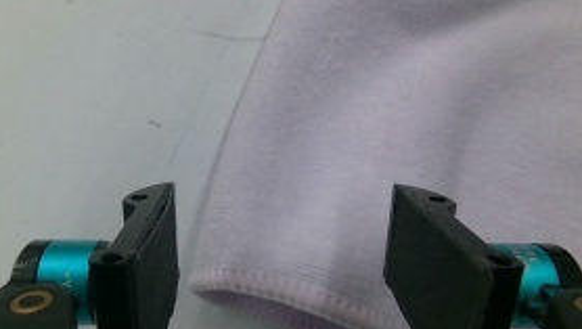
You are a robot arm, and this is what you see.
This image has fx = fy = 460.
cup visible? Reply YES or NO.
NO
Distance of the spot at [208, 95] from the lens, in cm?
About 16.8 centimetres
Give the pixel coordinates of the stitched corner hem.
[287, 296]
